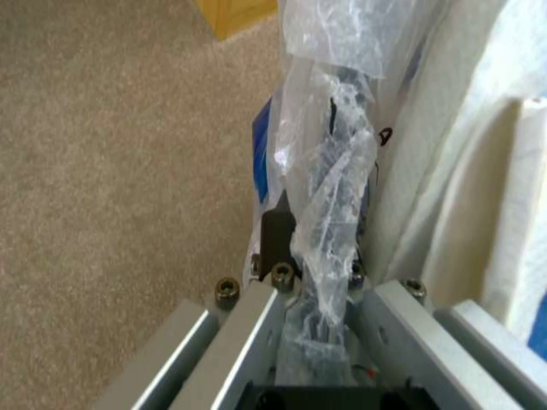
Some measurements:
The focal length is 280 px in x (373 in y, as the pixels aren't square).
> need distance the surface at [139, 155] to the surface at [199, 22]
About 0.259 meters apart.
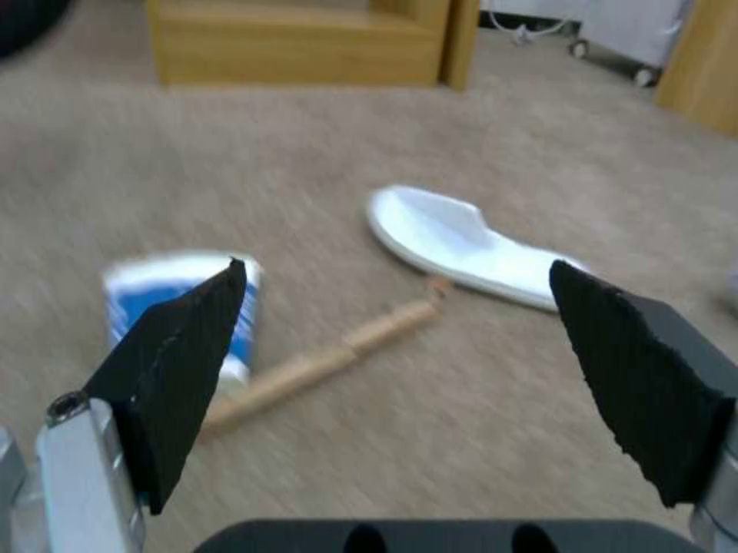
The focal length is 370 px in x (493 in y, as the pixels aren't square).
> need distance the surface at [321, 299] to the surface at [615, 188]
About 0.601 meters apart.
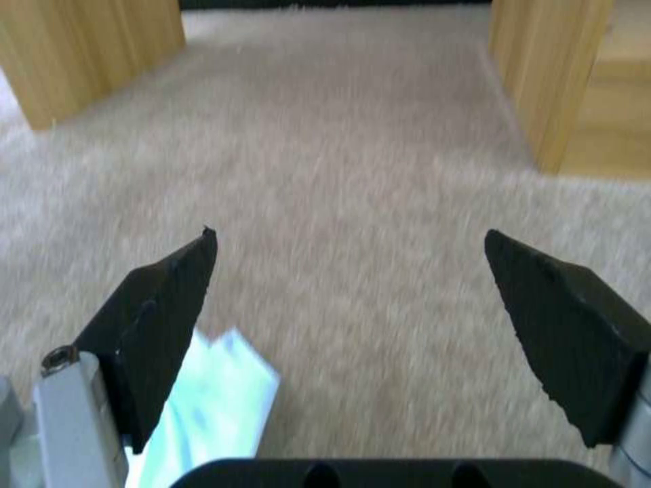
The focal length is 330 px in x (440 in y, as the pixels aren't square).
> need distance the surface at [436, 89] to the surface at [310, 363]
About 0.394 meters apart.
